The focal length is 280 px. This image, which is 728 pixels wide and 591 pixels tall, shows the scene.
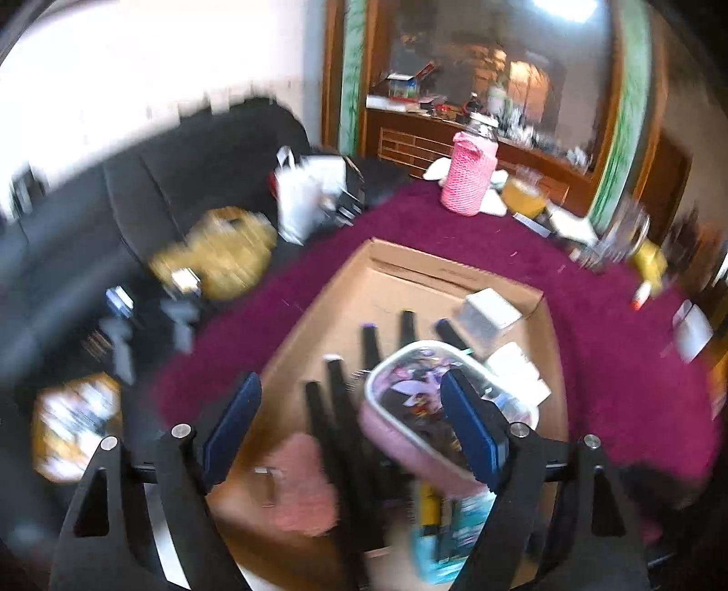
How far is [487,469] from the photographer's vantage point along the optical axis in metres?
0.063

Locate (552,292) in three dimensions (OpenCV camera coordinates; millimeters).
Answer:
(284, -9, 322)

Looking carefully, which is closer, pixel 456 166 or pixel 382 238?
pixel 382 238

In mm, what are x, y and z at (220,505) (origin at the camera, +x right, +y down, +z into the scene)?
(-82, 131, 129)

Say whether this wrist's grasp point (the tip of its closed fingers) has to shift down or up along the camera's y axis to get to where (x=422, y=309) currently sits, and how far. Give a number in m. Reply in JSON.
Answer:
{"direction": "up", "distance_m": 0.025}

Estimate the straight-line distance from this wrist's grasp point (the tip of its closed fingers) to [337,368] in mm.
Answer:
85

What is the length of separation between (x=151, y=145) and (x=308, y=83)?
115.4 centimetres

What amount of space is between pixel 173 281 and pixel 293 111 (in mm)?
1357

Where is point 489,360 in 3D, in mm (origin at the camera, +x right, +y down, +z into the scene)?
(112, 49, 203)

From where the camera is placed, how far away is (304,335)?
19.6cm

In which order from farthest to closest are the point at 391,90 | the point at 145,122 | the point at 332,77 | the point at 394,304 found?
the point at 332,77, the point at 391,90, the point at 145,122, the point at 394,304

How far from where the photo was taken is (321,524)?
0.119 metres

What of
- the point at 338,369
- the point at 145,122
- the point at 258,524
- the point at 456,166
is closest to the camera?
the point at 258,524

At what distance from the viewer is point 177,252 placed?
2.418 feet

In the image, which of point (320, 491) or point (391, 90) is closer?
point (320, 491)

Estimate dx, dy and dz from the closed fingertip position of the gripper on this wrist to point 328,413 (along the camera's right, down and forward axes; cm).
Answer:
(-1.5, 4.4, 5.2)

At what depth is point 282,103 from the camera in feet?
3.890

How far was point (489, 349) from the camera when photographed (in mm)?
244

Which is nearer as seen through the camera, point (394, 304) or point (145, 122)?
point (394, 304)

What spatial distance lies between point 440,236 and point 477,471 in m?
0.374

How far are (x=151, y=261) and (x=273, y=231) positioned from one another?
1.351ft

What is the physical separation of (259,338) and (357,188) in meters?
1.016

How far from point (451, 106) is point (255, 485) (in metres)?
1.519

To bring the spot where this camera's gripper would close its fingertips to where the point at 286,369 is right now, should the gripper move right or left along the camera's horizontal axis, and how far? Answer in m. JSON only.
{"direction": "left", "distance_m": 0.042}

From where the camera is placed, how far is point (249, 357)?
0.745 feet

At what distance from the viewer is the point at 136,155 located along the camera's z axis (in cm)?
63.9

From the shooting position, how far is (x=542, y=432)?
0.164 metres
